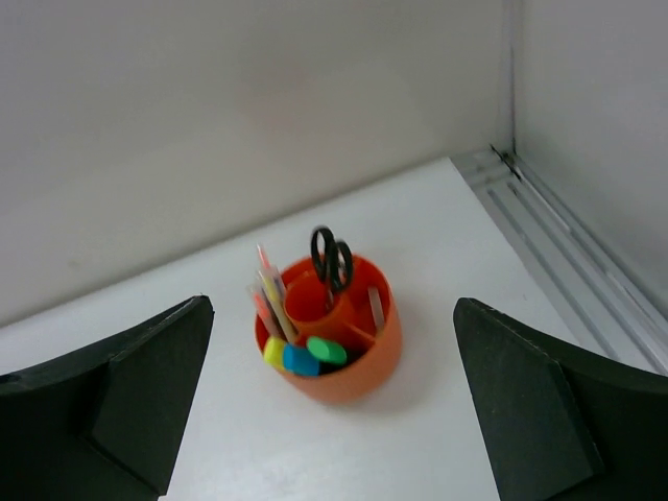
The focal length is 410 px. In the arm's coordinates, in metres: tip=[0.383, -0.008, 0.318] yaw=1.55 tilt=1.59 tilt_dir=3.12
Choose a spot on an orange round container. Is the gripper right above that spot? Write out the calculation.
Orange round container: pixel (349, 326)
Spot straight below the gripper: (431, 492)
Offset right in the picture ≈ -0.050 m
Offset up in the picture ≈ 0.130 m
Picture right, in the arm's axes = (cos(yaw), sin(yaw)) = (cos(1.55), sin(1.55)) = (0.021, 1.000)
Picture up, in the arm's axes = (-sin(yaw), cos(yaw)) = (-1.000, 0.021)
Move = offset right × picture right + offset up × picture up = -0.050 × (0.021, 1.000) + 0.130 × (-1.000, 0.021) = (-0.131, -0.047) m
Goal = tip + move = (0.383, -0.008) + (-0.131, -0.047) = (0.252, -0.055) m
Length of the move = √((-0.131)² + (-0.047)²) = 0.139 m
Lined up (within 0.02 m)? 0.139 ≥ 0.02, so no
